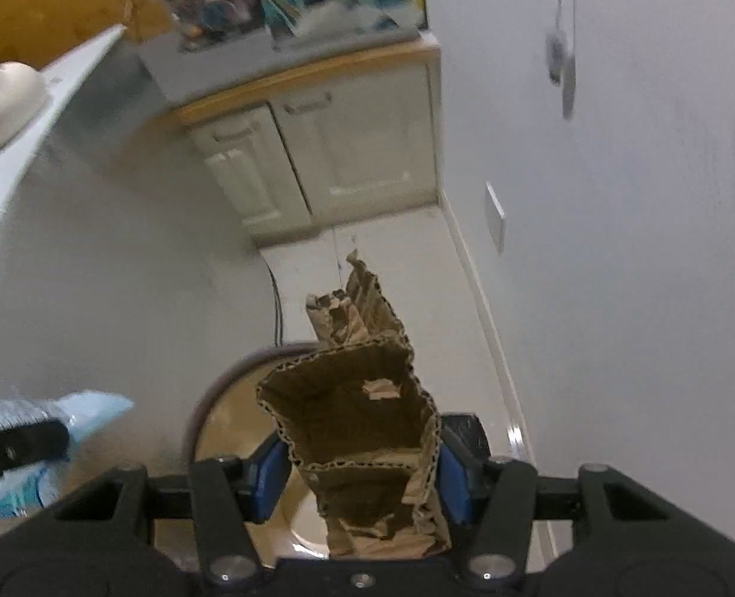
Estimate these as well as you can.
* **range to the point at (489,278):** 88 centimeters
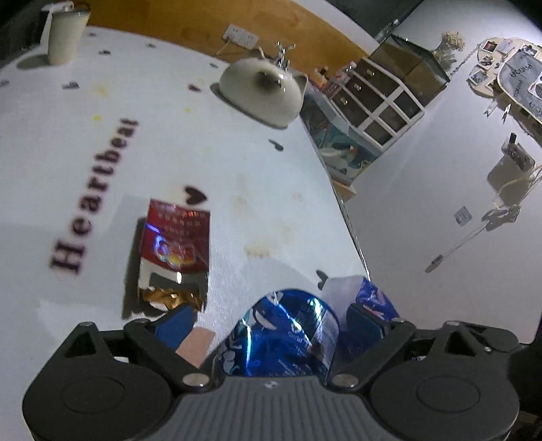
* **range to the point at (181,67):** 43 centimeters
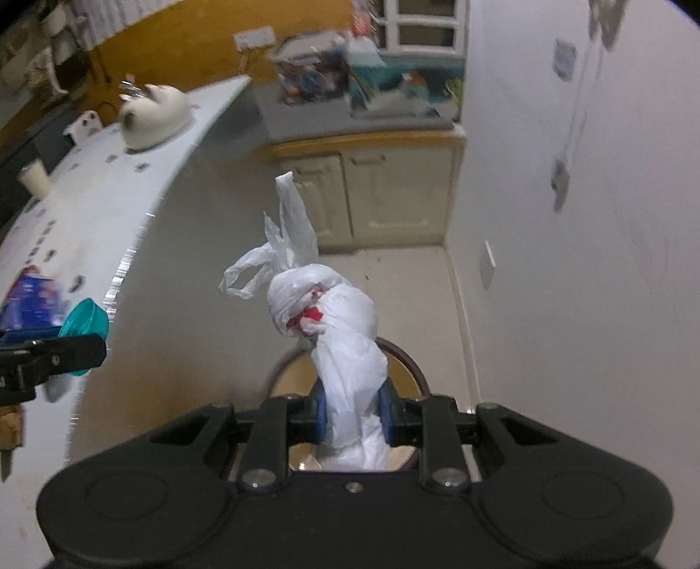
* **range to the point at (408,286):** 117 centimeters
